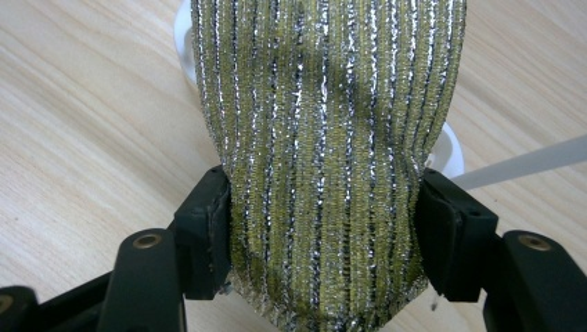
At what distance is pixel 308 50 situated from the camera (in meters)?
0.068

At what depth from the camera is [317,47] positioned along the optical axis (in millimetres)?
67

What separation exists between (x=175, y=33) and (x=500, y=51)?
21.7 centimetres

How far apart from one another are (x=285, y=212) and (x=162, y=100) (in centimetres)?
12.3

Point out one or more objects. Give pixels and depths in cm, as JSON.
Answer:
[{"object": "white rod", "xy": [519, 165], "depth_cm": 11.0}, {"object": "cloth", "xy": [326, 130], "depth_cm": 7.1}]

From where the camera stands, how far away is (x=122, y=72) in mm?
164

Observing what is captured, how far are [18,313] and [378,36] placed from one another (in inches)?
3.45

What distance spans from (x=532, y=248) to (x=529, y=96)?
0.643ft

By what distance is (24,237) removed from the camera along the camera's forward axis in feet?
0.453

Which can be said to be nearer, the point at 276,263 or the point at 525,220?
the point at 276,263

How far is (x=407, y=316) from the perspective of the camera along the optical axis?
6.20 inches

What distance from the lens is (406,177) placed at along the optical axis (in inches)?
3.04

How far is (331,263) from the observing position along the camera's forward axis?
7.4 cm

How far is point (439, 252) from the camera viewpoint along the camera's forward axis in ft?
0.242

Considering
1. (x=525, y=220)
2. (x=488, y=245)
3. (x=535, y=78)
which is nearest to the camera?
(x=488, y=245)

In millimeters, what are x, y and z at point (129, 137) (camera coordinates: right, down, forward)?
(-85, -15, 156)

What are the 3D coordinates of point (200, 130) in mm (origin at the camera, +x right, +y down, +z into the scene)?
(-50, -19, 163)

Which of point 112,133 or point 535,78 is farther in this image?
point 535,78
